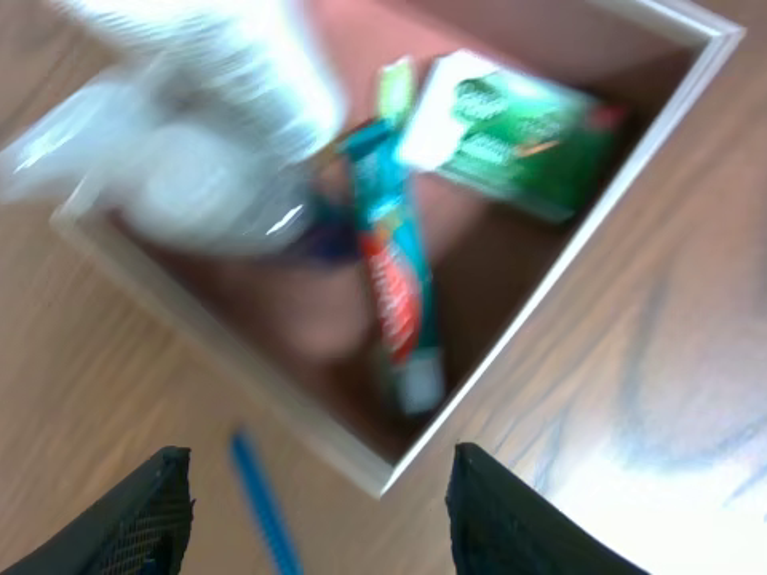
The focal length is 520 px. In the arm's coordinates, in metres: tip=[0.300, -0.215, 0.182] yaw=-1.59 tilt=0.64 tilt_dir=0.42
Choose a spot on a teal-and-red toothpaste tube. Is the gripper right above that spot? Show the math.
Teal-and-red toothpaste tube: at (397, 296)
Spot straight below the gripper: (409, 393)
Gap right in the image ≈ -0.005 m
Gap up in the image ≈ 0.049 m
Image right, in the arm's axes = (cos(yaw), sin(yaw)) = (cos(-1.59), sin(-1.59)) = (-0.019, -1.000)
Image up, in the arm's axes = (-sin(yaw), cos(yaw)) = (1.000, -0.019)
Move = gap right × image right + gap up × image up = -0.005 × (-0.019, -1.000) + 0.049 × (1.000, -0.019) = (0.049, 0.004) m
New position = tip + move = (0.300, -0.215) + (0.049, 0.004) = (0.349, -0.211) m
Distance to move = √(0.049² + 0.004²) = 0.049 m
Lined up (within 0.02 m)? 0.049 ≥ 0.02, so no
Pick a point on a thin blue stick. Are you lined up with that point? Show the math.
Thin blue stick: at (264, 511)
Spot straight below the gripper: (409, 393)
Gap right in the image ≈ -0.084 m
Gap up in the image ≈ -0.071 m
Image right, in the arm's axes = (cos(yaw), sin(yaw)) = (cos(-1.59), sin(-1.59)) = (-0.019, -1.000)
Image up, in the arm's axes = (-sin(yaw), cos(yaw)) = (1.000, -0.019)
Move = gap right × image right + gap up × image up = -0.084 × (-0.019, -1.000) + (-0.071) × (1.000, -0.019) = (-0.069, 0.085) m
New position = tip + move = (0.300, -0.215) + (-0.069, 0.085) = (0.231, -0.130) m
Distance to move = √((-0.069)² + 0.085²) = 0.109 m
Lined up (within 0.02 m)? 0.109 ≥ 0.02, so no
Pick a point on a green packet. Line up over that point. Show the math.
Green packet: at (505, 118)
Spot straight below the gripper: (409, 393)
Gap right in the image ≈ 0.049 m
Gap up in the image ≈ 0.130 m
Image right, in the arm's axes = (cos(yaw), sin(yaw)) = (cos(-1.59), sin(-1.59)) = (-0.019, -1.000)
Image up, in the arm's axes = (-sin(yaw), cos(yaw)) = (1.000, -0.019)
Move = gap right × image right + gap up × image up = 0.049 × (-0.019, -1.000) + 0.130 × (1.000, -0.019) = (0.129, -0.051) m
New position = tip + move = (0.300, -0.215) + (0.129, -0.051) = (0.429, -0.266) m
Distance to move = √(0.129² + (-0.051)²) = 0.139 m
Lined up to begin with (within 0.02 m)? 0.139 ≥ 0.02, so no
